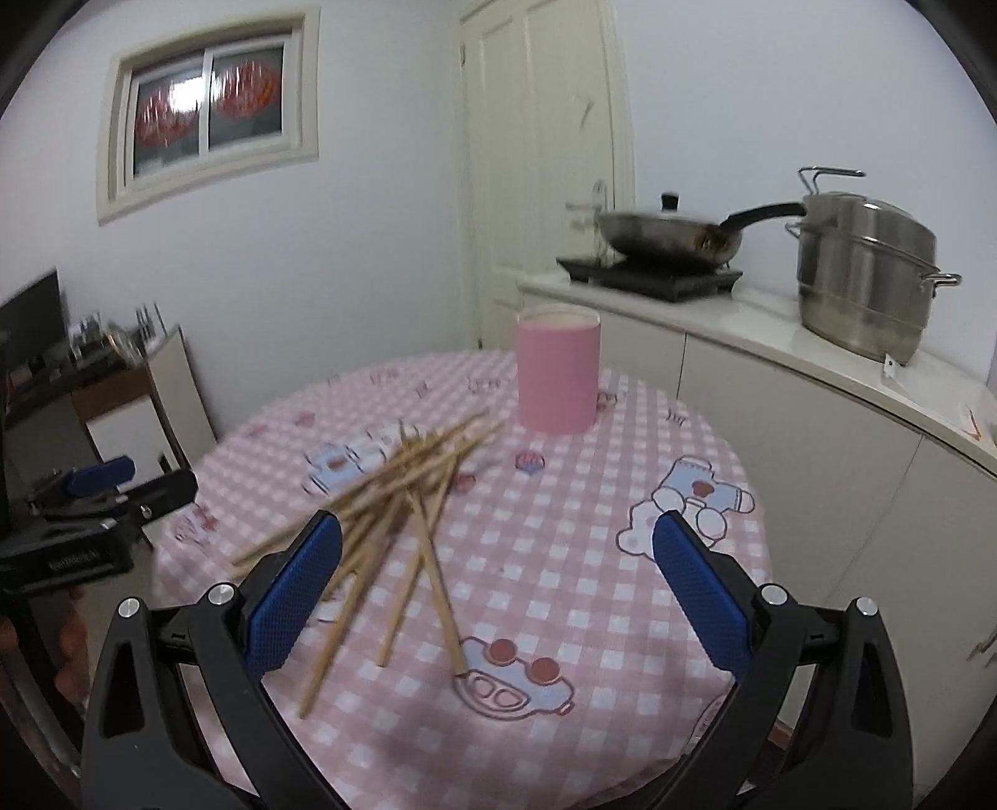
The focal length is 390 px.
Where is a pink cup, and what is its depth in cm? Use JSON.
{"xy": [555, 336], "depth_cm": 32.1}
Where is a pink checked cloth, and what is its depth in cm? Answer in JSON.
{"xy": [590, 685], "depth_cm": 15.4}
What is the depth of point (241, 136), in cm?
106.8
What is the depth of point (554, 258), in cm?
133.3
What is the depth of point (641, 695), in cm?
14.4
